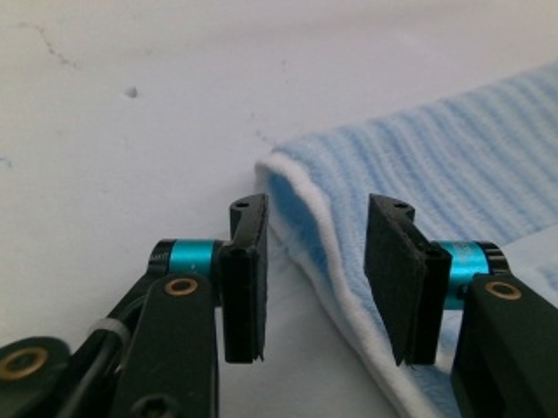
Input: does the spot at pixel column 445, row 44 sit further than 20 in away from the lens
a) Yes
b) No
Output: b
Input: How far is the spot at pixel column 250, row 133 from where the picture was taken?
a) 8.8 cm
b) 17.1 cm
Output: b
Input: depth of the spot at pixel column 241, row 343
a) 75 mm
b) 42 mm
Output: a
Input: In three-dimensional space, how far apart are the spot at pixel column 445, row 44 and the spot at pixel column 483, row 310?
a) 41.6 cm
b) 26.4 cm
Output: b
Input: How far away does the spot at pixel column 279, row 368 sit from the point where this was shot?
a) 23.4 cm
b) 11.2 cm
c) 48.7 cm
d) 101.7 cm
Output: b
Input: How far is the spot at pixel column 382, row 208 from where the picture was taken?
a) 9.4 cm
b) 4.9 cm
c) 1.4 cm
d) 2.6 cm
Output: a
